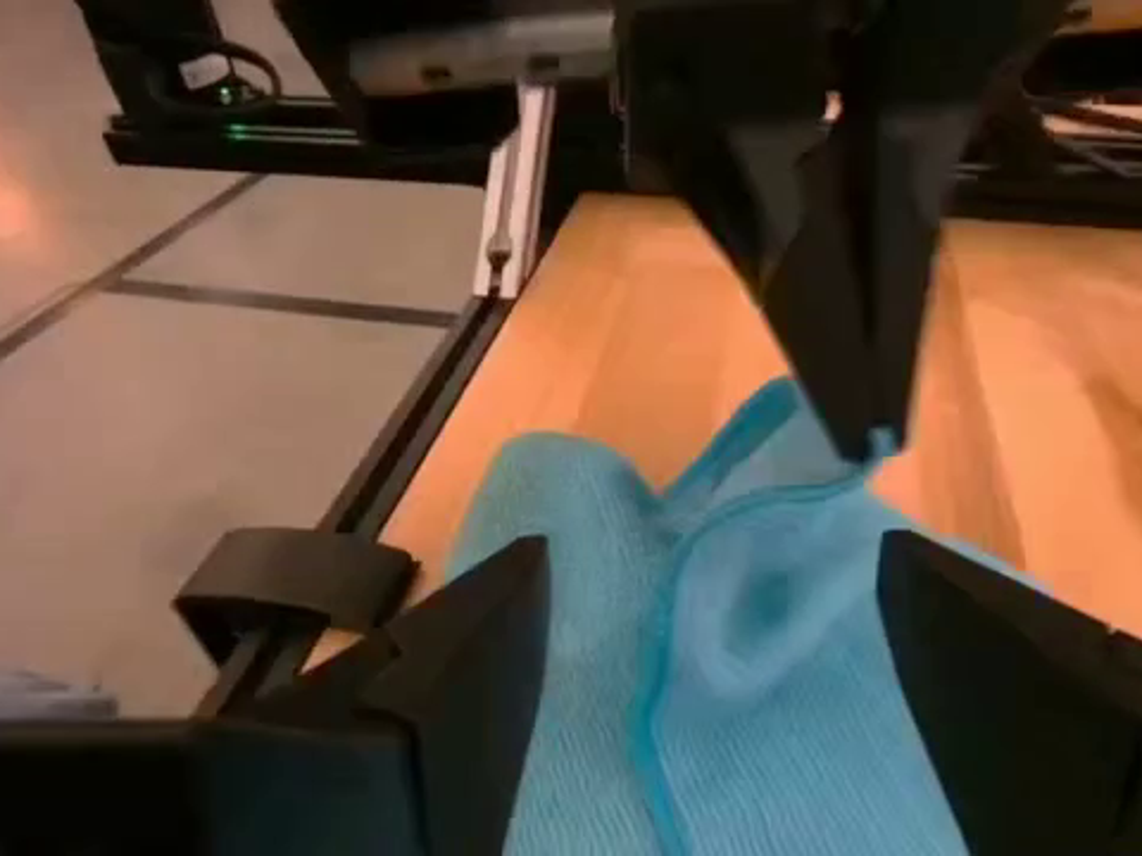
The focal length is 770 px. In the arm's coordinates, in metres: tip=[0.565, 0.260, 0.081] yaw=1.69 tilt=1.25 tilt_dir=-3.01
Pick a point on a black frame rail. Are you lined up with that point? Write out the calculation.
Black frame rail: at (469, 334)
Where the gripper would land if lowered vertically: (706, 823)
Offset right in the image ≈ -0.083 m
Offset up in the image ≈ 0.193 m
Image right, in the arm's axes = (cos(yaw), sin(yaw)) = (cos(1.69), sin(1.69)) = (-0.119, 0.993)
Image up, in the arm's axes = (-sin(yaw), cos(yaw)) = (-0.993, -0.119)
Move = offset right × image right + offset up × image up = -0.083 × (-0.119, 0.993) + 0.193 × (-0.993, -0.119) = (-0.182, -0.105) m
New position = tip + move = (0.565, 0.260) + (-0.182, -0.105) = (0.383, 0.155) m
Distance to move = √((-0.182)² + (-0.105)²) = 0.210 m
Lined up (within 0.02 m)? 0.210 ≥ 0.02, so no
